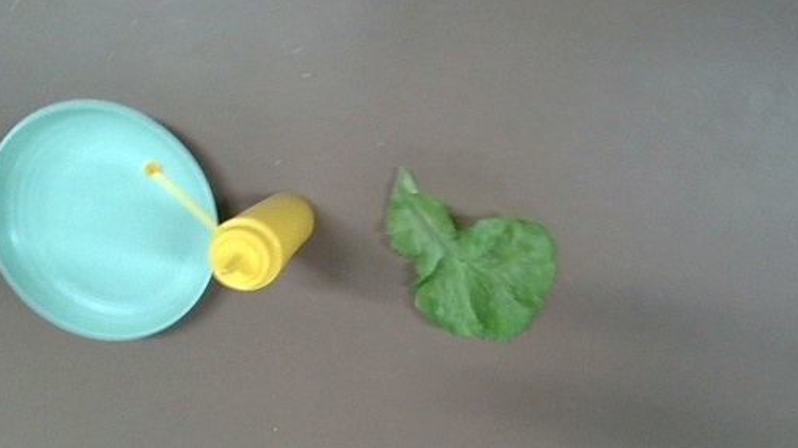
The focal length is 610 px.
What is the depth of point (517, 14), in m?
0.470
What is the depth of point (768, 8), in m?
0.462
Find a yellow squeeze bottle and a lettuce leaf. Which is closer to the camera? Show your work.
Yellow squeeze bottle: pixel (255, 242), depth ≈ 37.6 cm
Lettuce leaf: pixel (485, 274), depth ≈ 51.7 cm
Compare the depths: 37.6 < 51.7
Closer to the camera: yellow squeeze bottle
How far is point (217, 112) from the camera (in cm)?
49.9
